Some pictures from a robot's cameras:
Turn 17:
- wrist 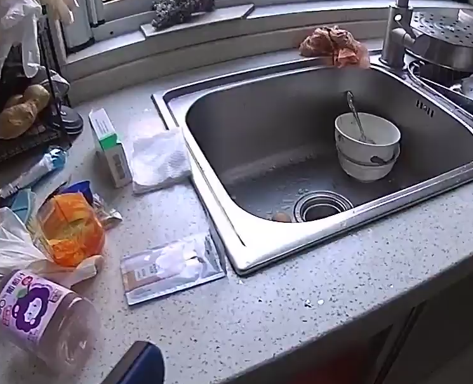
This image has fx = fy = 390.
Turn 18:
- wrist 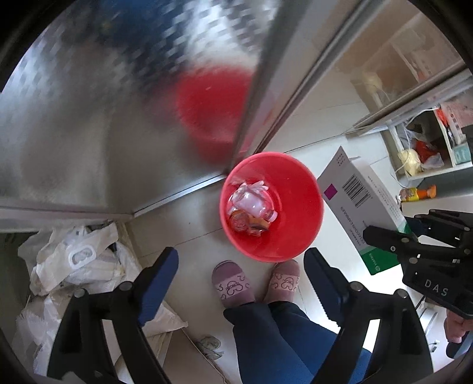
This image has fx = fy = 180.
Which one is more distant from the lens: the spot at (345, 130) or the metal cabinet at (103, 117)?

spot at (345, 130)

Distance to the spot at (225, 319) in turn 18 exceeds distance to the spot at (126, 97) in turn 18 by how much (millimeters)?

423

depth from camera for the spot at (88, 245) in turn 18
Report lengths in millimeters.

259

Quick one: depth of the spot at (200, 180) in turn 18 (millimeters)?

427

